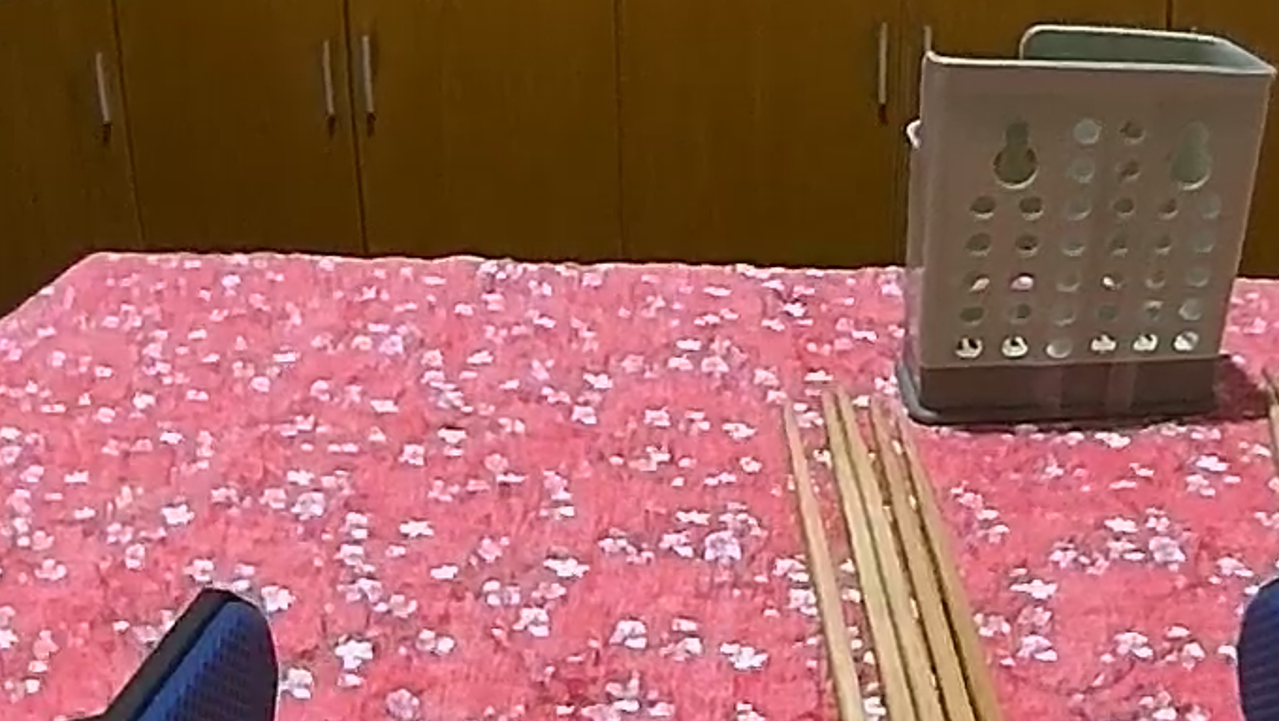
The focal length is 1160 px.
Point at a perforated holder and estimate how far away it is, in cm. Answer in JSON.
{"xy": [1080, 179], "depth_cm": 41.4}
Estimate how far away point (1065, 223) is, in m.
0.421
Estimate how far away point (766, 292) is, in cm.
56.9
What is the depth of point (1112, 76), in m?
0.396
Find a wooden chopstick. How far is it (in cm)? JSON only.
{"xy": [954, 595], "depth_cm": 33.8}
